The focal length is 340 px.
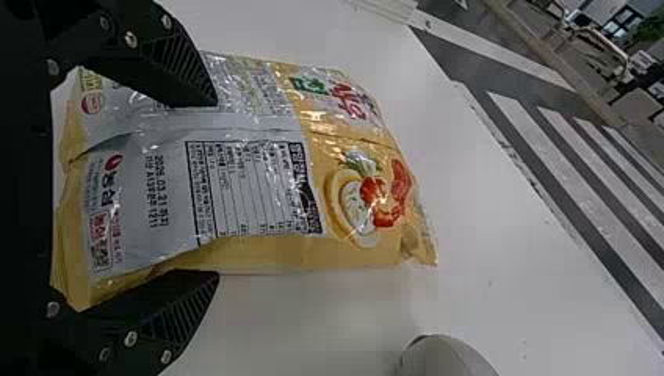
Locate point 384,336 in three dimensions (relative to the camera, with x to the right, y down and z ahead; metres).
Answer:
(0.031, 0.098, 0.222)

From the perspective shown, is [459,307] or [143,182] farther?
[459,307]

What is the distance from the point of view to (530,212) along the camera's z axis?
426 mm

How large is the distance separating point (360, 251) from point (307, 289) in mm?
47

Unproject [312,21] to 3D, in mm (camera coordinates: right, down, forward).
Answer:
(-35, -233, 477)

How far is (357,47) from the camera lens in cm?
49.1

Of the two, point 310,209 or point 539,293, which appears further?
point 539,293

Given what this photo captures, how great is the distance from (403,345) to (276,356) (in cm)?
8.8

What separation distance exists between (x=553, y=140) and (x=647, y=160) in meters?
2.756

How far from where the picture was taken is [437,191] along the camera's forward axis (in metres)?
0.355

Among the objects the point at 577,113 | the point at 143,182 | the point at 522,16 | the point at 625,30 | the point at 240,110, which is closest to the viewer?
the point at 143,182

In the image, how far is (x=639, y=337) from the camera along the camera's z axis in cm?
36.8

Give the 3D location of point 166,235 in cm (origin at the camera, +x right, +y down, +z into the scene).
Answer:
(-7.3, 2.1, 14.5)

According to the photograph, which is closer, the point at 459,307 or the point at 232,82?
the point at 232,82

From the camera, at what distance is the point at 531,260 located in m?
0.360

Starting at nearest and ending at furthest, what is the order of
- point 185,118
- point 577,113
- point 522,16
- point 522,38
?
point 185,118
point 577,113
point 522,38
point 522,16

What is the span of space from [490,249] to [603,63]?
35.853 ft

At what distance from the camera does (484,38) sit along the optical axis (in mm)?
4635

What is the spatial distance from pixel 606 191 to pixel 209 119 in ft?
12.648

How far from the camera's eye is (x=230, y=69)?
21.9 centimetres

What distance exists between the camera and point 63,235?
0.489 feet

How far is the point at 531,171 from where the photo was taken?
253.8cm

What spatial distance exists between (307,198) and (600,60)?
11.133 m
